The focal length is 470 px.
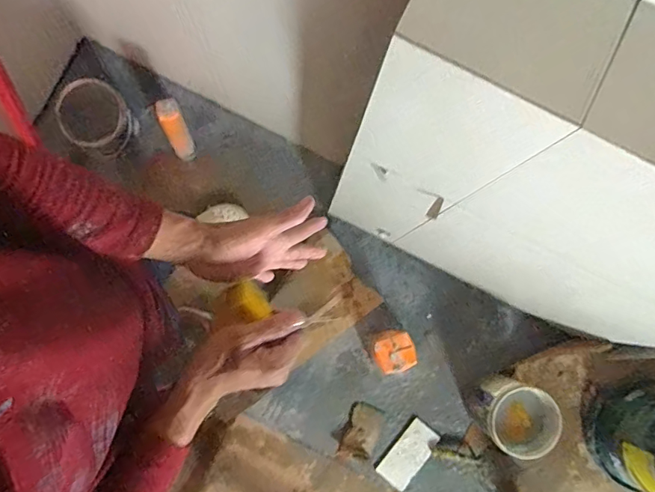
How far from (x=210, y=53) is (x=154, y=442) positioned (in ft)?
3.806

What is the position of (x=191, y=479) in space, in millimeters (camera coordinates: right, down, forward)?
(-379, 650, 1262)

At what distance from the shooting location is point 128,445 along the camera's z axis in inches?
17.32

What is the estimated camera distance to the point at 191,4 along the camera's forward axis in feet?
3.999

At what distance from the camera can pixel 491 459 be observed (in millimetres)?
1349

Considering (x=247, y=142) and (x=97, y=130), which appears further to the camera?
(x=247, y=142)

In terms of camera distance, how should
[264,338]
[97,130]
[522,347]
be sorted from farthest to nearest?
1. [522,347]
2. [97,130]
3. [264,338]

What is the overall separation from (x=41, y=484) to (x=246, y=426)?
1.091 m

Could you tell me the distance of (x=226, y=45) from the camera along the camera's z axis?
130.2 centimetres

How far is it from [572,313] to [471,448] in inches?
19.01

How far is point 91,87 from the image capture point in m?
1.227

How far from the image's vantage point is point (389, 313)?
138.4cm

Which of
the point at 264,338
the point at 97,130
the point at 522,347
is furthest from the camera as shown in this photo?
the point at 522,347

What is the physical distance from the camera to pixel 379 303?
1.373 metres

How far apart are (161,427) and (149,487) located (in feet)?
0.171

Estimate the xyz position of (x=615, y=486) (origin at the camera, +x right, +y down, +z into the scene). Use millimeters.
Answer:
(853, 713, 1366)

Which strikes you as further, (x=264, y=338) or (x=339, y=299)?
(x=339, y=299)

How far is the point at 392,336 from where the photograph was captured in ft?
4.011

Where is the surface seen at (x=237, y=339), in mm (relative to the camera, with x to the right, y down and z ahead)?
(-87, 90, 442)

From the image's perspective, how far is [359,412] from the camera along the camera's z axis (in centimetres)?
132.0

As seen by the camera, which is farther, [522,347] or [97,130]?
[522,347]

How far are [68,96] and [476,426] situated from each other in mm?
1471

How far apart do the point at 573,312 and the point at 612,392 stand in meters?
0.316
